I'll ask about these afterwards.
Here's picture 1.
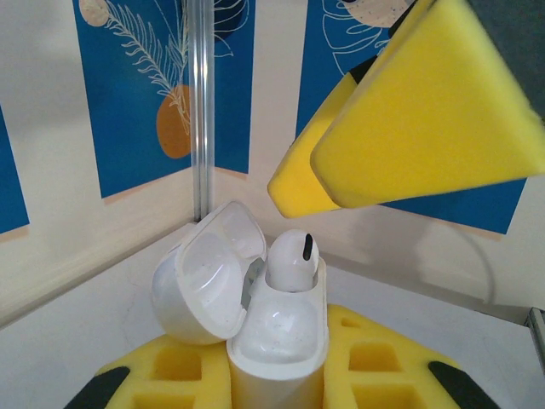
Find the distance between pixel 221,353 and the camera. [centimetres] ~6.5 cm.
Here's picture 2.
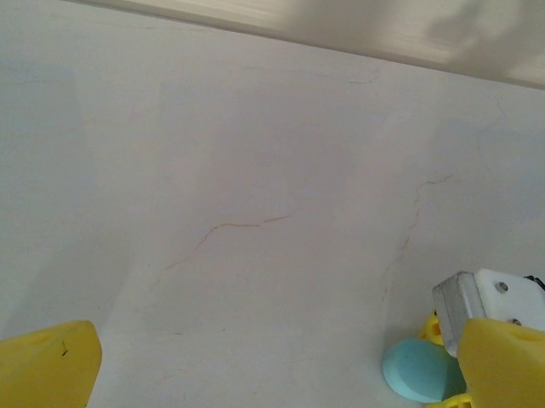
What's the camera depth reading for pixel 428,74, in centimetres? ~55.2 cm.
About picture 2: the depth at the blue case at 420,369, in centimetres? ~25.5 cm.
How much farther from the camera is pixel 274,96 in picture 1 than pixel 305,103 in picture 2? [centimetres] 27.7 cm.
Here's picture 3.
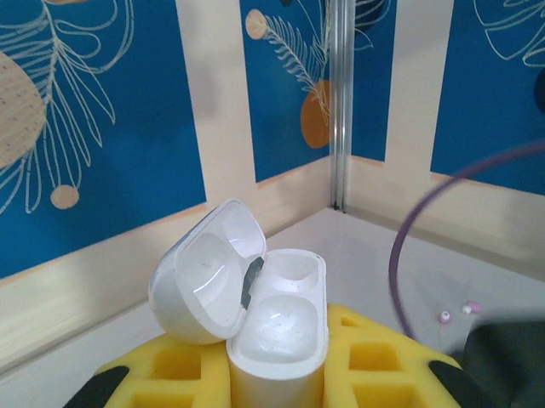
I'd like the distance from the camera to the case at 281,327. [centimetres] ~7.3 cm.
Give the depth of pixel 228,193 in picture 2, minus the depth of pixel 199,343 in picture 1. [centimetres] 26.1 cm.
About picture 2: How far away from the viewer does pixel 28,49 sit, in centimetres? ~35.3 cm.
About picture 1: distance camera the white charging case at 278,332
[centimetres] ~6.8 cm.
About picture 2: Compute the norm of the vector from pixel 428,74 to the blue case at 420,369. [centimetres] ~45.6 cm.
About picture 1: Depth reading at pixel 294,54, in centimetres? ~65.8 cm.
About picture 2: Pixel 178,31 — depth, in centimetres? ~43.6 cm.
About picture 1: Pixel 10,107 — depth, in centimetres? ~44.9 cm.
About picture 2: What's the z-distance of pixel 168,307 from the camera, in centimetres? ~25.5 cm.
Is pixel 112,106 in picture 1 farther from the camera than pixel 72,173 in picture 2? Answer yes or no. Yes.
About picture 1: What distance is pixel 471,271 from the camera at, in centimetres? ~62.8 cm.
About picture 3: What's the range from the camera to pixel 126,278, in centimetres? ~58.4 cm.
